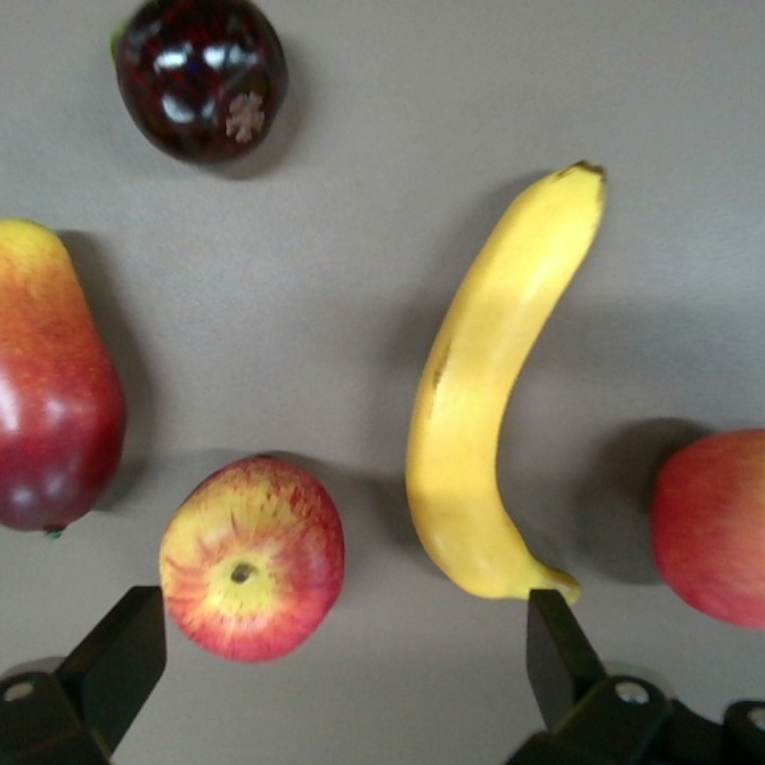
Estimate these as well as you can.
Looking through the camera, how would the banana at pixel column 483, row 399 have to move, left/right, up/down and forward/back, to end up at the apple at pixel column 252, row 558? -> left by 8.6 centimeters, down by 5.8 centimeters and back by 1.4 centimeters
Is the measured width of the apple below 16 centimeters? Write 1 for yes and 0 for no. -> 1
